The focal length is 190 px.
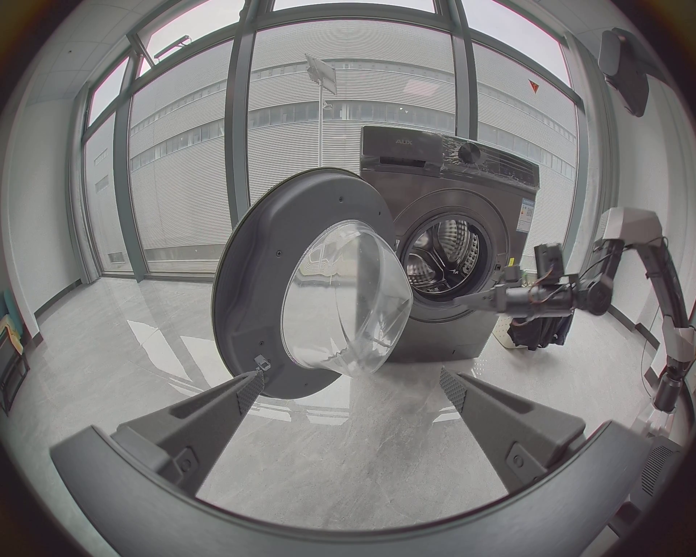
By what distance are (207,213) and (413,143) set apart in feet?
4.880

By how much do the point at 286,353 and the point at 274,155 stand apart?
4.173 ft

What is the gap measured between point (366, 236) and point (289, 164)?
1111mm

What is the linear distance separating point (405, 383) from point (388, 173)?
28.63 inches

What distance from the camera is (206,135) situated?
0.936 meters

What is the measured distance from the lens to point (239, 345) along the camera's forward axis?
21.1 cm

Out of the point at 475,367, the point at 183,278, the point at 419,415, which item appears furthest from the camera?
the point at 183,278

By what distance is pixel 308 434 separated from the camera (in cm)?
48.3

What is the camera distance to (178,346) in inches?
29.23

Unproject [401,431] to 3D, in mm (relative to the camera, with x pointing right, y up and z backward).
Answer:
(175, -494, -491)

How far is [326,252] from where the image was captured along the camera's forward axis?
0.865 ft

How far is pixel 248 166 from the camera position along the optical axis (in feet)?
3.557

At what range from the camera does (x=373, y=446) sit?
1.481 feet

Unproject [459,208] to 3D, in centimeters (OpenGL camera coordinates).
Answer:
(32.0, 19.9, -47.1)

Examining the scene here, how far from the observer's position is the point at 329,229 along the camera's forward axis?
26.9 cm

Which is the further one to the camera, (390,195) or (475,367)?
(475,367)

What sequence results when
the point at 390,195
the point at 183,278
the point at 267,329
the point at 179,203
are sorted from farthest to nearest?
the point at 183,278 → the point at 179,203 → the point at 390,195 → the point at 267,329

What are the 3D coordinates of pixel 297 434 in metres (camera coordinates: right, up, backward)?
(-0.158, -0.493, -0.481)

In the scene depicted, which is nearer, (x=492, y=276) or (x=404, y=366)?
(x=492, y=276)

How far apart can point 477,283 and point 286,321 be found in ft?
2.021

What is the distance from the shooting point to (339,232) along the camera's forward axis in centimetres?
27.9

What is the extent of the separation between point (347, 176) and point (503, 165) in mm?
491

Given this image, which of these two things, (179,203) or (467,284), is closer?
(467,284)
